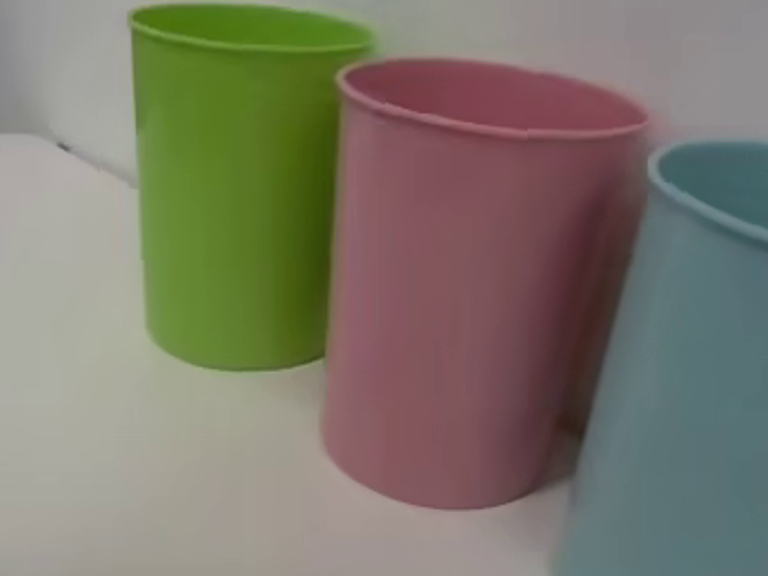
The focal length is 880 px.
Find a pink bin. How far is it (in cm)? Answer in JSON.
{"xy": [459, 299], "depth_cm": 44.2}
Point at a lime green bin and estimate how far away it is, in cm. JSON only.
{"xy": [234, 199], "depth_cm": 55.4}
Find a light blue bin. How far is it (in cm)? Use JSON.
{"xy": [751, 454], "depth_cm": 33.8}
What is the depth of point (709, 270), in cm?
32.2
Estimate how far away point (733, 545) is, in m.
0.360
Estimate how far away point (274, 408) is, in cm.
59.0
